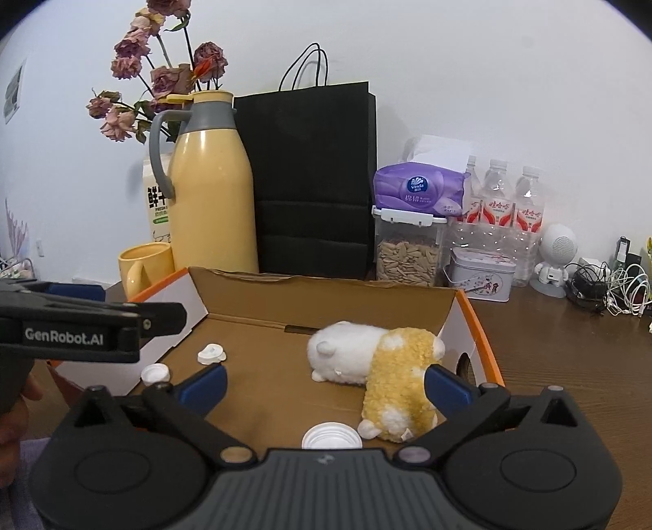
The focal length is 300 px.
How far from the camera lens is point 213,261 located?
0.413 meters

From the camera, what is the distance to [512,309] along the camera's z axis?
0.408 meters

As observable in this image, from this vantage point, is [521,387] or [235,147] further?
[235,147]

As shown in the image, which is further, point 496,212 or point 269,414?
point 496,212

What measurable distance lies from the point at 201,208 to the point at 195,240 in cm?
4.7

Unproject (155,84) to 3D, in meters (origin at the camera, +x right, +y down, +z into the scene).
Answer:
(-0.281, -0.343, 0.346)

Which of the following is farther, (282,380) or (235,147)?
(235,147)

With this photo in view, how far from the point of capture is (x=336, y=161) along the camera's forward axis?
44.0 cm

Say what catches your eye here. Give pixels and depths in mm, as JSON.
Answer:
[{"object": "open cardboard box", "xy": [326, 293], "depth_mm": 329}, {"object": "small white hook", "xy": [210, 354], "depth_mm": 292}]

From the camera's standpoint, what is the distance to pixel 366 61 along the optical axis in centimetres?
44.4

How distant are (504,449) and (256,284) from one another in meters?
0.319

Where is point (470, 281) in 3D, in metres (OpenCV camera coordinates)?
(0.220, -0.020, 0.429)

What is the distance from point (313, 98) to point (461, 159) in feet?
0.827

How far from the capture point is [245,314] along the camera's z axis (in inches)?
14.38

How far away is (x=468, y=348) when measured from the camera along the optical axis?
8.97 inches

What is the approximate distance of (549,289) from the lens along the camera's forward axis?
460 mm

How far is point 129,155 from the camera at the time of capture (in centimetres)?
66.1

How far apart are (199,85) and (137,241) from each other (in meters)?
0.549
